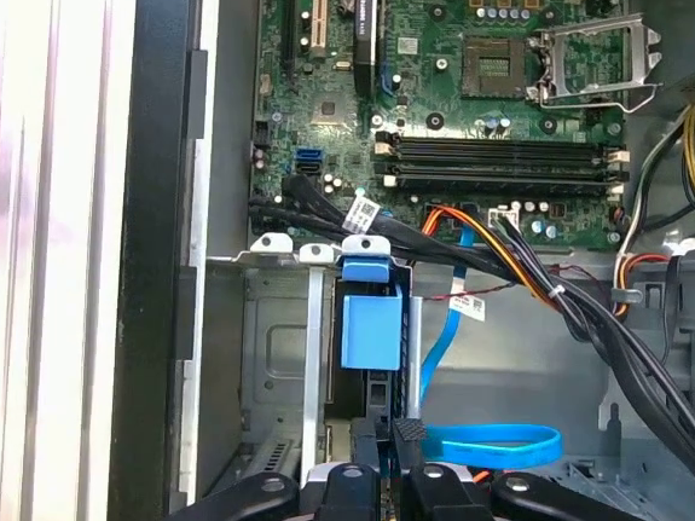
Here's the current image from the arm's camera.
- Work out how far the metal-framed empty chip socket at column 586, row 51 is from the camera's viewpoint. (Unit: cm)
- Roughly 31.4 cm from the viewpoint.
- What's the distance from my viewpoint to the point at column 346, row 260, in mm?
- Maybe 174 mm.
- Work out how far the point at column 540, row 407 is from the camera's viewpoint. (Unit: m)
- Somewhere near 0.324 m.
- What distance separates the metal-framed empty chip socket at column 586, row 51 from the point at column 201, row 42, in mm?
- Looks like 265 mm.
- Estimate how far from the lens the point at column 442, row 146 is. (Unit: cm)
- Estimated at 30.6 cm.
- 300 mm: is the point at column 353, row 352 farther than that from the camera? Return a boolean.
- false
